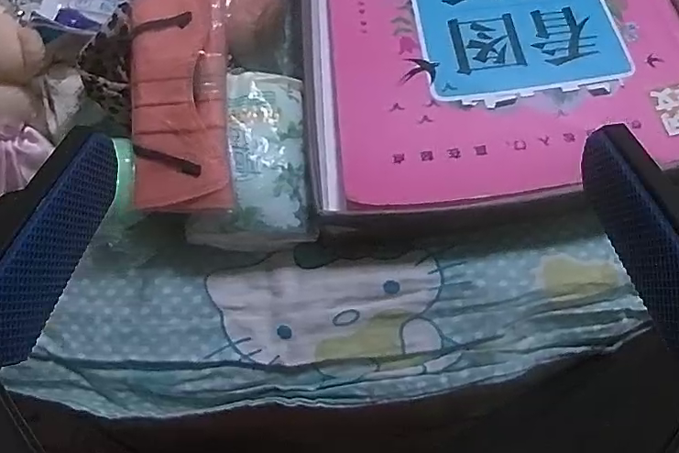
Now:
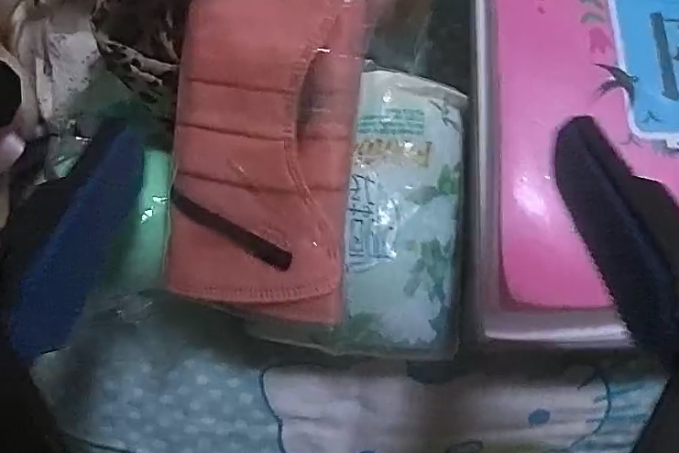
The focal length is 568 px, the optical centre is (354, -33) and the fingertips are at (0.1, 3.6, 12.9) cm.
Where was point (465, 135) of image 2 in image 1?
[303, 104]
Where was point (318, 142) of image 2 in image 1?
[206, 102]
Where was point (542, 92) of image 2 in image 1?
[365, 79]
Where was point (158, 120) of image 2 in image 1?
[120, 125]
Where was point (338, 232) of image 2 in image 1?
[224, 151]
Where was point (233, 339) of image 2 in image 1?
[182, 255]
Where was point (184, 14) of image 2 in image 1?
[129, 52]
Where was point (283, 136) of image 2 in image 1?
[187, 100]
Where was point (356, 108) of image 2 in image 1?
[224, 82]
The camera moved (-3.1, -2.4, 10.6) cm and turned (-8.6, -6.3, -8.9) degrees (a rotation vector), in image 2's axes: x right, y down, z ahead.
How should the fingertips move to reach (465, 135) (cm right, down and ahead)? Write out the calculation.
Same point in image 1: (303, 104)
Lens distortion: small
With the camera's turn undone = (303, 104) rotated by (8.6, 6.3, 8.9) degrees = (352, 12)
Disparity in y = 12 - 135 = -123 px
Pixels from centre = 12 - (-33) = 45 px
Depth = (focal length · move down - pixels from centre · move ahead) / disparity = (568 · (-2.4) - 45 · 10.6) / (-123) = (-1363.2 - 477) / (-123) = -1840.2 / (-123) = 15.0 cm
Right of the camera ≈ 3.0 cm
Down from the camera ≈ 4.6 cm
From the fingertips = (right, down, depth) - fingertips = (3.0, 4.6, 15.0) - (0.1, 3.6, 12.9) = (2.9, 1.0, 2.1) cm
Would the fingertips close on that exact spot? no
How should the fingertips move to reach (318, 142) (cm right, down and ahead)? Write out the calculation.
Same point in image 1: (206, 102)
Lens distortion: small
With the camera's turn undone = (206, 102) rotated by (8.6, 6.3, 8.9) degrees = (262, -6)
Disparity in y = -6 - 142 = -148 px
Pixels from centre = -6 - (-33) = 27 px
Depth = (focal length · move down - pixels from centre · move ahead) / disparity = (568 · (-2.4) - 27 · 10.6) / (-148) = (-1363.2 - 286.2) / (-148) = -1649.4 / (-148) = 11.1 cm
Right of the camera = (x - centre x) · depth / focal length = (318 - 354) · 11.1 / 568 = -0.7 cm
Down from the camera = (y - centre y) · depth / focal length = (142 - (-33)) · 11.1 / 568 = 3.4 cm
From the fingertips = (right, down, depth) - fingertips = (-0.7, 3.4, 11.1) - (0.1, 3.6, 12.9) = (-0.8, -0.2, -1.8) cm
Would the fingertips close on that exact spot? yes
